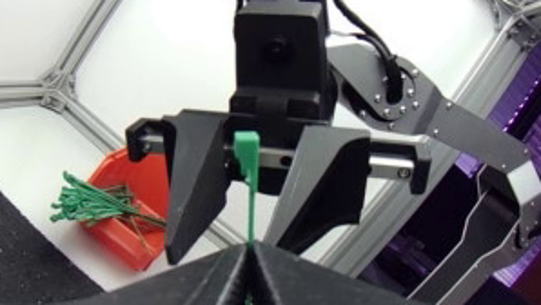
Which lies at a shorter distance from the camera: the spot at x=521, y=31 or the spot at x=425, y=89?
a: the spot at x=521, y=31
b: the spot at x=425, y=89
b
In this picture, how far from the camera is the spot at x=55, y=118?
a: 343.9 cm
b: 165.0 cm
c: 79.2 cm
c
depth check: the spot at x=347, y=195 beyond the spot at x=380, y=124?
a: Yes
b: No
b
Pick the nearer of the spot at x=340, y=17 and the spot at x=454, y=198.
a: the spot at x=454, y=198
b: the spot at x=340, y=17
b
